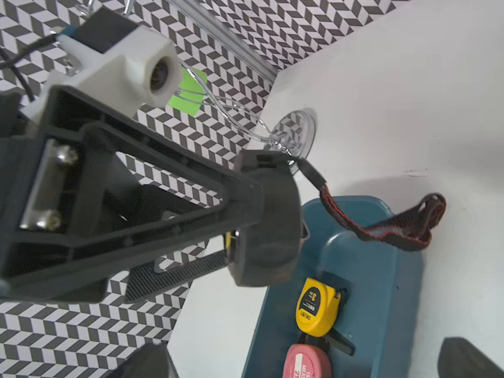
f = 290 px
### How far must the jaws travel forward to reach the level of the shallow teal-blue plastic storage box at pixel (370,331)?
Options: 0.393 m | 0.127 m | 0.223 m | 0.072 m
0.127 m

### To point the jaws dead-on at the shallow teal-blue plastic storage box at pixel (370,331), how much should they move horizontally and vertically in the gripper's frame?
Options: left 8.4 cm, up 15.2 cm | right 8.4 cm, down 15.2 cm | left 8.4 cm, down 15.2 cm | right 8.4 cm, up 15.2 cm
right 8.4 cm, down 15.2 cm

